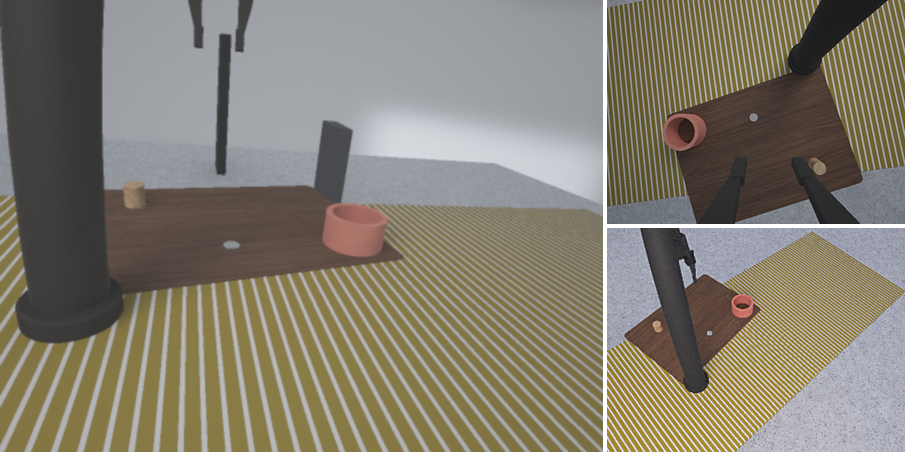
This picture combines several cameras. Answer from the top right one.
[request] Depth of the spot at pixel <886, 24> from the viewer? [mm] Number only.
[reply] 371
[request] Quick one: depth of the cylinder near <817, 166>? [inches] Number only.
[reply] 12.7
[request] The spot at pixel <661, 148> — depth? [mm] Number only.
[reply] 382
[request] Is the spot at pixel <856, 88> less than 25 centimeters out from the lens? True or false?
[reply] false
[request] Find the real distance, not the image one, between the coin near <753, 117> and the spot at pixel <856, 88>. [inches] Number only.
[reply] 11.8
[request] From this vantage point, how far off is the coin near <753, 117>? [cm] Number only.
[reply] 37.1
